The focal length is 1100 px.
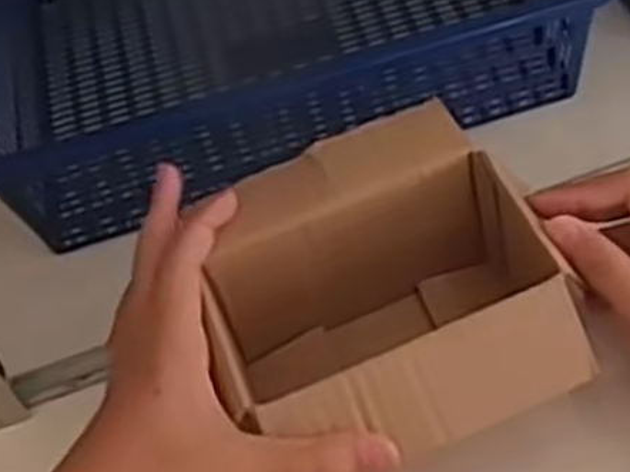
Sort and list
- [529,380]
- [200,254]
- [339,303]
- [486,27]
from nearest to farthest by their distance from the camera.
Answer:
1. [529,380]
2. [200,254]
3. [339,303]
4. [486,27]

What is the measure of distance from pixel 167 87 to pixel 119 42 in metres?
0.06

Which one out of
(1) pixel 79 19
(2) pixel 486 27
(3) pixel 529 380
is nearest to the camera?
(3) pixel 529 380

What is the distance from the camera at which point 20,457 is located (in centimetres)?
57.5

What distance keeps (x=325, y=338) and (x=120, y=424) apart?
126mm

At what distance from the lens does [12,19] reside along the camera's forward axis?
0.71m

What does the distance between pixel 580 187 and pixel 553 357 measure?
77mm

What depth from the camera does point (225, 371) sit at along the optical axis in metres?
0.43

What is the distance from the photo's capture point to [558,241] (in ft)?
1.43

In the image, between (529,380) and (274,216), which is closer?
(529,380)

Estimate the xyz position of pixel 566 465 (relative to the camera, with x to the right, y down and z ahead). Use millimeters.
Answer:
(110, 100, 478)

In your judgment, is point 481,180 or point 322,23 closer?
point 481,180

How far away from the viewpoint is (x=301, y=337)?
0.52 metres

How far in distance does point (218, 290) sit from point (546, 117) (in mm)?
213

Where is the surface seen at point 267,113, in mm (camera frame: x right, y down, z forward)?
(-27, -69, 622)

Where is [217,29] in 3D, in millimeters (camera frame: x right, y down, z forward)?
(-60, -128, 680)

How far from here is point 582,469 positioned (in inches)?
18.75

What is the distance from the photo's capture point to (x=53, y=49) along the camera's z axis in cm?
69.3

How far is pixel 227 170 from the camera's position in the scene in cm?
60.7

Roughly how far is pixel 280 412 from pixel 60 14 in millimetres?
395

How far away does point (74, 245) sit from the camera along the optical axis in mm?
588

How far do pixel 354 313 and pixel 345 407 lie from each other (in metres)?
0.11
